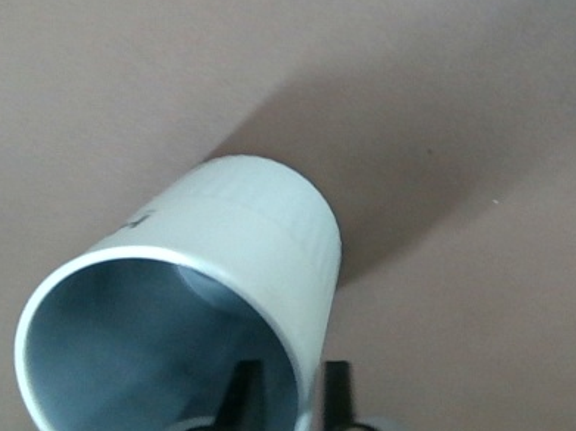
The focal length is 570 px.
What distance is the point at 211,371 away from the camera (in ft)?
0.664

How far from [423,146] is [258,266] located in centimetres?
9.3

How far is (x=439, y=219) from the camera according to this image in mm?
218

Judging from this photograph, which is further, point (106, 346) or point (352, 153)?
point (352, 153)

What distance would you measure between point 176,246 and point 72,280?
3.8cm

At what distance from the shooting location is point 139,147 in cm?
22.9

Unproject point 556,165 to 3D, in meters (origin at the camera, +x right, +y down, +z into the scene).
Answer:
(0.099, -0.018, 0.203)

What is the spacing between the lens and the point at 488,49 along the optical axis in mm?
194

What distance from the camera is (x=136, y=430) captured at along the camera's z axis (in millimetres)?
173

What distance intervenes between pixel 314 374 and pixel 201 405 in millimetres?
56

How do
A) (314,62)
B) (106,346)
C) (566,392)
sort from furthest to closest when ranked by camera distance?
(566,392) → (314,62) → (106,346)

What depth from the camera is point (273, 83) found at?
21.4 centimetres

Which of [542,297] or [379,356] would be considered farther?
[379,356]

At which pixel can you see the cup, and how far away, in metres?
[254,240], 0.156 metres

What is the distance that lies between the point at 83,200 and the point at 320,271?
116 millimetres

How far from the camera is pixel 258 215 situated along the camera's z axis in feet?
0.560

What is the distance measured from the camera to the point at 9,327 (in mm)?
275

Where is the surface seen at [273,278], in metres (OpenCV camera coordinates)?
(-0.004, 0.016, 0.148)
